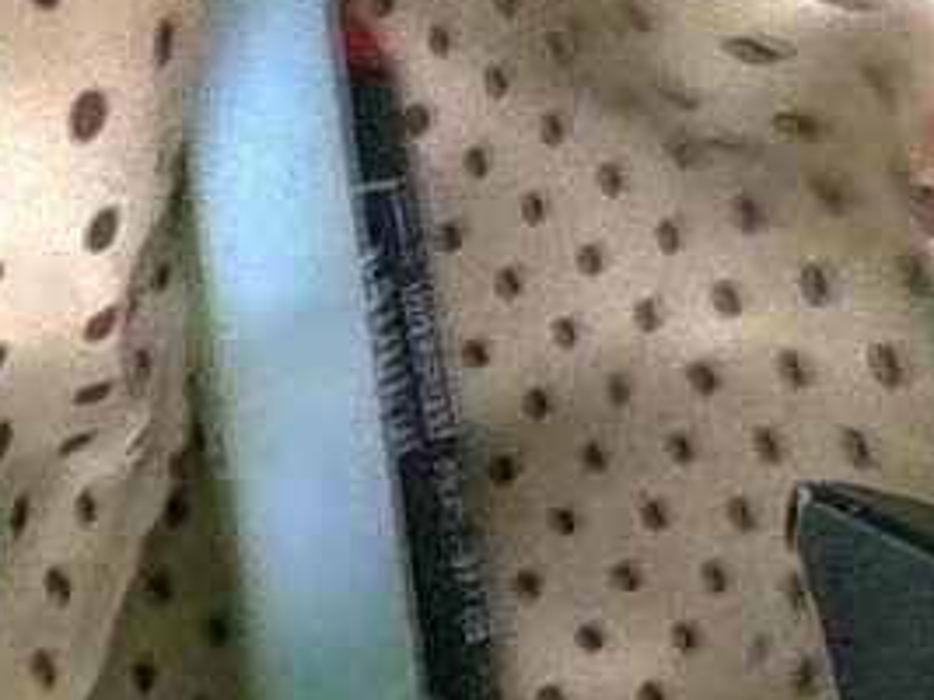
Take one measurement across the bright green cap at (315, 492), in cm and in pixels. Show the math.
Physical size ≈ 1.7 cm
Edges: (230, 507), (395, 480)
Apparent size = √((395 − 230)² + (507 − 480)²) = 167 px
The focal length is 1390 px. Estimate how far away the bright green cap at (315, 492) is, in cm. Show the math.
Distance from the camera = focal length × physical size ÷ apparent size = 1390 × 1.7 ÷ 167 = 14.1 cm
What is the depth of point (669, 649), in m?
0.16
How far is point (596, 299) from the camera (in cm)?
15.3
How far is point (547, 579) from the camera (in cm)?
16.1
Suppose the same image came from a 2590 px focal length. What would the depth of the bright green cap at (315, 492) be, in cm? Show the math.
Distance from the camera = focal length × physical size ÷ apparent size = 2590 × 1.7 ÷ 167 = 26.4 cm
